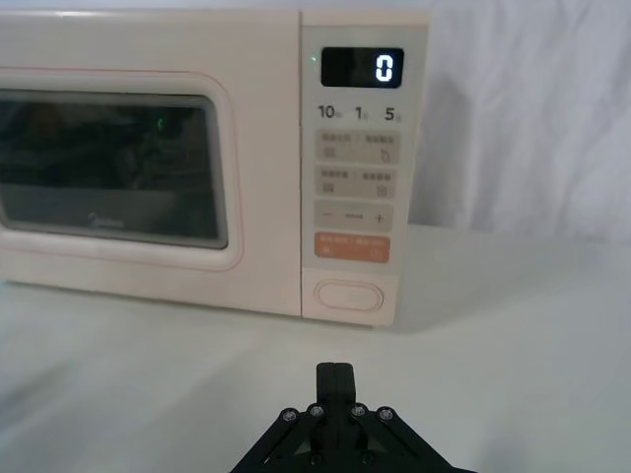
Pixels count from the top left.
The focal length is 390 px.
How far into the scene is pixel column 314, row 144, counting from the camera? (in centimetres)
Roughly 27.4 cm from the viewpoint.
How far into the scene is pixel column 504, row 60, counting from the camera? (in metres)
The camera is 0.509 m from pixel column 504, row 60.
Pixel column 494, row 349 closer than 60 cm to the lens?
Yes.
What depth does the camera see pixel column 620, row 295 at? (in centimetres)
Around 41.0 cm.
